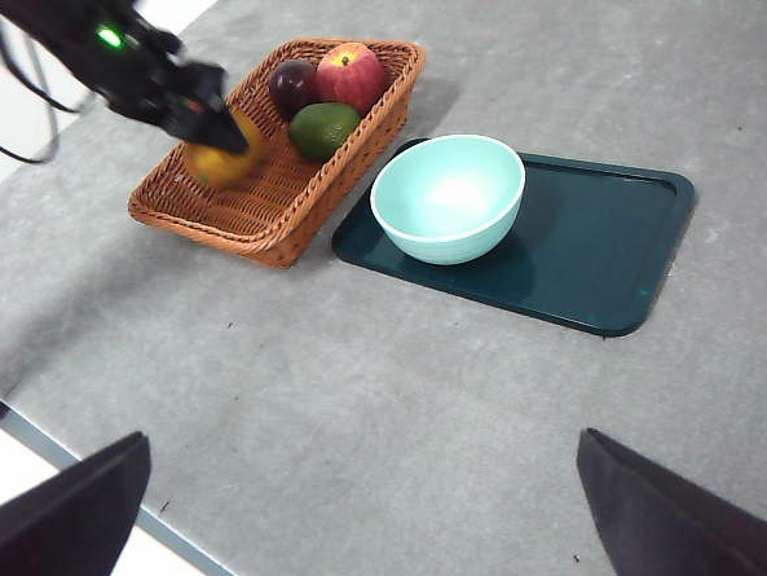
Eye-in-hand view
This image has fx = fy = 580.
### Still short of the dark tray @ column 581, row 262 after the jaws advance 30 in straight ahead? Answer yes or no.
no

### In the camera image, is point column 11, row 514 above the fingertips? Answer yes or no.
no

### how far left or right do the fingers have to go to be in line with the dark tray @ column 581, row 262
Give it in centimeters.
right by 16.4 cm

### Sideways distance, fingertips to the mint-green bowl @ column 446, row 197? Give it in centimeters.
right by 7.2 cm

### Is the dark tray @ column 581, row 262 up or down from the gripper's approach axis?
down

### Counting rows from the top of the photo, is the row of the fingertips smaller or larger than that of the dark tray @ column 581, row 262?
larger

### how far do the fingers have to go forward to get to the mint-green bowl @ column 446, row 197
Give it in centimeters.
~40.1 cm

